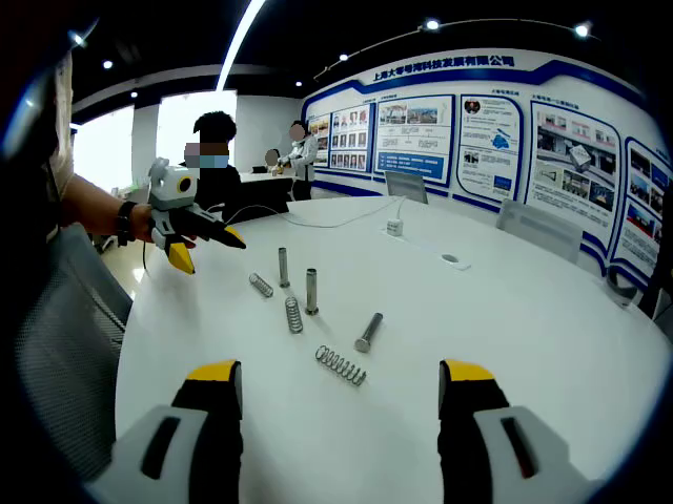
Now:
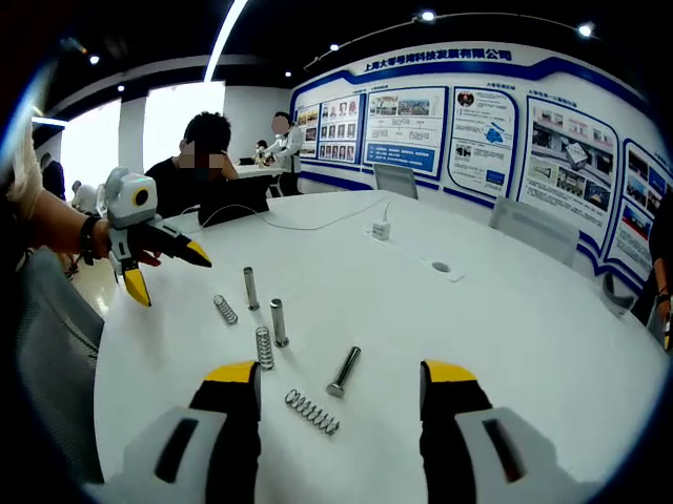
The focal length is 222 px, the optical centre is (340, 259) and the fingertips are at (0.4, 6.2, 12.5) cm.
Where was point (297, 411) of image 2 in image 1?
[326, 365]
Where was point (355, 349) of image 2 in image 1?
[378, 314]
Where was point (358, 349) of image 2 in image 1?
[380, 315]
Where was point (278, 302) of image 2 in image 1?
[313, 271]
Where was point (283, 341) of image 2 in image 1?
[313, 310]
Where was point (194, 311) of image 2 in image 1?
[229, 287]
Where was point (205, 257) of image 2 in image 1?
[241, 240]
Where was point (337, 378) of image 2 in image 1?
[363, 335]
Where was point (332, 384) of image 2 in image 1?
[361, 339]
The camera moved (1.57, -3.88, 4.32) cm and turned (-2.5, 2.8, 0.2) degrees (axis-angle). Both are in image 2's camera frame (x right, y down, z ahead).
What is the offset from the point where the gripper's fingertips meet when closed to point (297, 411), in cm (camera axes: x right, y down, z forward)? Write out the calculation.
In image 1: (326, 365)
Lens distortion: too large to triangulate
Depth by eye ≈ 15.6 cm
Right of the camera ≈ -3.7 cm
Down from the camera ≈ 13.0 cm
Offset = (right, down, depth) - fingertips = (-3.7, 13.0, 15.6) - (0.4, 6.2, 12.5) = (-4.1, 6.8, 3.1) cm
Would closing now pinch that exact spot? no
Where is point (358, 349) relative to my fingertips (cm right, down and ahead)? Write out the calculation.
In image 1: (380, 315)
Lens distortion: too large to triangulate
Depth by eye ≈ 21.5 cm
Right of the camera ≈ 1.9 cm
Down from the camera ≈ 9.3 cm
Offset = (right, down, depth) - fingertips = (1.9, 9.3, 21.5) - (0.4, 6.2, 12.5) = (1.5, 3.1, 9.0) cm
Would closing now pinch that exact spot? no
